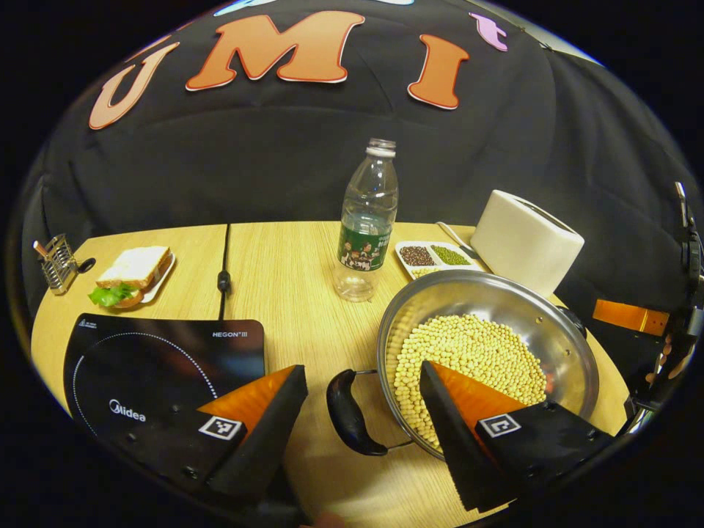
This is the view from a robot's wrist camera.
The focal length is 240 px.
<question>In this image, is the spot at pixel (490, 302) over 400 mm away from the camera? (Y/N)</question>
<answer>N</answer>
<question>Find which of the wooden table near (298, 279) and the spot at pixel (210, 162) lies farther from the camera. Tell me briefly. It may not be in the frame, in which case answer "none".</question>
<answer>The spot at pixel (210, 162) sits farther back.</answer>
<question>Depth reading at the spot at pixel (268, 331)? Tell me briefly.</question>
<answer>That's 230 mm.</answer>
